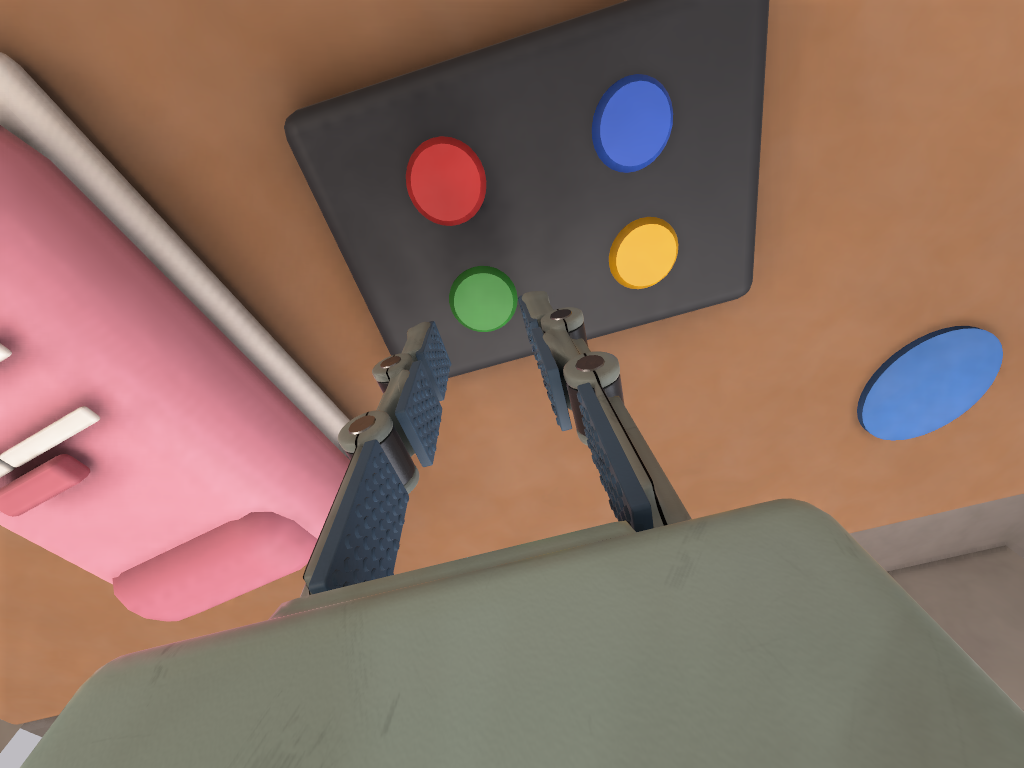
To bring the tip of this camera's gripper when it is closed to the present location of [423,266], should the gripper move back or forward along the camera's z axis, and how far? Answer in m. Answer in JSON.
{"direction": "forward", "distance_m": 0.037}

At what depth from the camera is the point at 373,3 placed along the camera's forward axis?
17.1 cm

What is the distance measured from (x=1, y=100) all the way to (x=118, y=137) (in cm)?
3.4

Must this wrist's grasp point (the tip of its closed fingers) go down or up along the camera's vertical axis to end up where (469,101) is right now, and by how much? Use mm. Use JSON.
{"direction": "up", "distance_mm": 109}

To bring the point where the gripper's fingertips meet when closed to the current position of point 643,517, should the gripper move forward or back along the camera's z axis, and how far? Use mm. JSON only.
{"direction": "back", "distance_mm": 99}

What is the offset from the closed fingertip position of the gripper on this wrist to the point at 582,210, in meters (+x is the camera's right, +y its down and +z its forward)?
(0.048, -0.073, 0.029)

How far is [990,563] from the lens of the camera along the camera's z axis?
6.015ft

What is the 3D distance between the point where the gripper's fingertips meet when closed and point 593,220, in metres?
0.093

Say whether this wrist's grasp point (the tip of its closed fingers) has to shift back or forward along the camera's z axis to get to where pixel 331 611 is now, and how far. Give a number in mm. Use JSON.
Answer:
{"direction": "back", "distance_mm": 122}

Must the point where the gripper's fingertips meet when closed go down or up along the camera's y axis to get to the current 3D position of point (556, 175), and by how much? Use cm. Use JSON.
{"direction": "up", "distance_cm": 8.6}

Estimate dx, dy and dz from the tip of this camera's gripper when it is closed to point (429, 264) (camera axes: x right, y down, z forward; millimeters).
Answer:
(-31, -48, 36)

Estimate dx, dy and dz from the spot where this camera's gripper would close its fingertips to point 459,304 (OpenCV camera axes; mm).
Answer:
(-17, -29, 44)

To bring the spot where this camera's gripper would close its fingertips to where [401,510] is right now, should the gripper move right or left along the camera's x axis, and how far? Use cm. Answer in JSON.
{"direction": "left", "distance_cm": 2.0}

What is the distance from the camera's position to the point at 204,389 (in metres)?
0.190

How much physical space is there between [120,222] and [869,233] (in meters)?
0.409

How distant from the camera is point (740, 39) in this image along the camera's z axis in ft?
0.551

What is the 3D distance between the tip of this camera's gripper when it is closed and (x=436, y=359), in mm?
21

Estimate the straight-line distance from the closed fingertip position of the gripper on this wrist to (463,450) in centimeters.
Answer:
15.0

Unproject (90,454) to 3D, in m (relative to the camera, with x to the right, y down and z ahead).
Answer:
(-0.195, 0.033, 0.182)

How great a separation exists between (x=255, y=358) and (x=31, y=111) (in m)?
0.130
